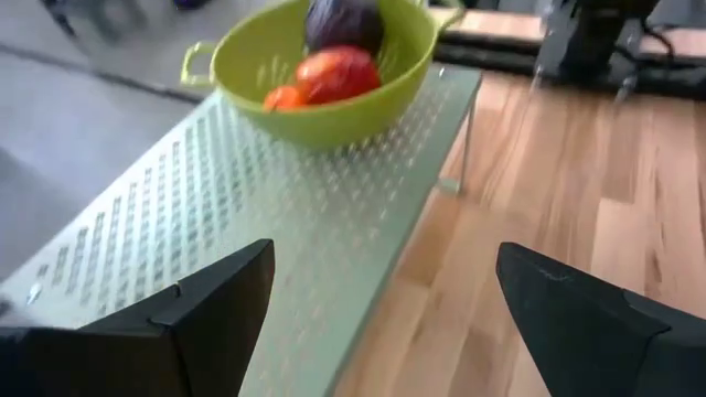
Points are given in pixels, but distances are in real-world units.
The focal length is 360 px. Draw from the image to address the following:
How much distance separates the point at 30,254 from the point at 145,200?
1.948m

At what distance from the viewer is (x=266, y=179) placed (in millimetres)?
264

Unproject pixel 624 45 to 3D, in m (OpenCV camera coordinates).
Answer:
(0.374, -0.217, 0.492)

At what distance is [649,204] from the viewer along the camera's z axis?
0.378 m

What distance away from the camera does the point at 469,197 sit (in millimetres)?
415

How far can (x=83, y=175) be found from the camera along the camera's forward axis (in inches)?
77.61

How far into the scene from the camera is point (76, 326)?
0.679ft

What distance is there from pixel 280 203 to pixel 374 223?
0.224 feet

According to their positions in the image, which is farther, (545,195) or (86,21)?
(86,21)

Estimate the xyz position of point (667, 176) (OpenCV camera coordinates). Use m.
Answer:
(0.350, -0.027, 0.397)

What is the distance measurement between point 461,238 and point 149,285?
29.1 centimetres

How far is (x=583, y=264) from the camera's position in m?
0.347

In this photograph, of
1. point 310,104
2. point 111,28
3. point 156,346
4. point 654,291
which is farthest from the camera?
point 111,28

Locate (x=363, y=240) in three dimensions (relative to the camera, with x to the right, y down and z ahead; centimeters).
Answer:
(0.5, 2.4, 21.9)

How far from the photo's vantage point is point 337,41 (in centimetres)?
25.2

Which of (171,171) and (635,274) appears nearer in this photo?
(171,171)

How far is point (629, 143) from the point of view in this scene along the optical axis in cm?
43.4

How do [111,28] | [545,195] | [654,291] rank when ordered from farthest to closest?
[111,28] > [545,195] > [654,291]

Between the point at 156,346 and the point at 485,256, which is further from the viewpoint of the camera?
the point at 485,256

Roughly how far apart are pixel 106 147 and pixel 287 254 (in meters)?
2.402

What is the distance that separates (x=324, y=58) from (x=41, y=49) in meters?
4.136

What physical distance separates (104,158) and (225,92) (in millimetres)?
2304

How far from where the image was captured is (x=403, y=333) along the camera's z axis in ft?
1.081
